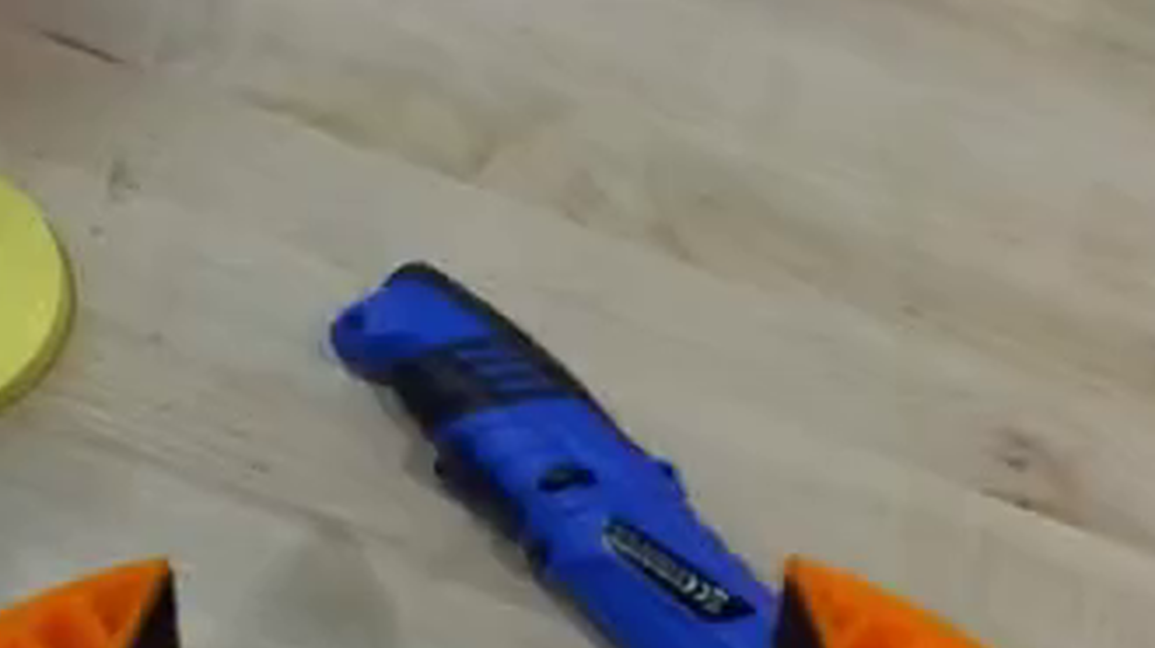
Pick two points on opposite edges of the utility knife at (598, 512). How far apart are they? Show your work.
Physical span ≈ 5.3 cm
Edges: (537, 573), (657, 456)
Span in the image = √((657 − 537)² + (573 − 456)²) = 168 px
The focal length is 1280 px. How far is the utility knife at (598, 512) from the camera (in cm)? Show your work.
Distance = focal length × physical span / span in the image = 1280 × 5.3 / 168 = 40.4 cm
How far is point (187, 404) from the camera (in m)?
0.428
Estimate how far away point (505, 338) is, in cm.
40.6
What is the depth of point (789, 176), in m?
0.464
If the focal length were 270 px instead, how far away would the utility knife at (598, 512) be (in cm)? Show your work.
Distance = focal length × physical span / span in the image = 270 × 5.3 / 168 = 8.5 cm
